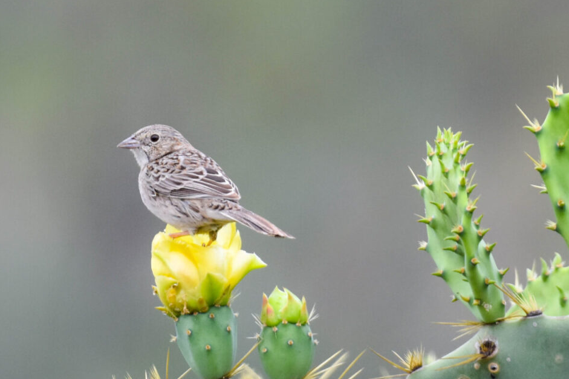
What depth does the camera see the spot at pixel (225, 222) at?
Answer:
44.5 in.
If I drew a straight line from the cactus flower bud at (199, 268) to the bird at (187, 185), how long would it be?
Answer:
3.4 in.
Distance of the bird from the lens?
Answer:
45.0 in.
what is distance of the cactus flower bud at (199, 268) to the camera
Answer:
42.5 in.
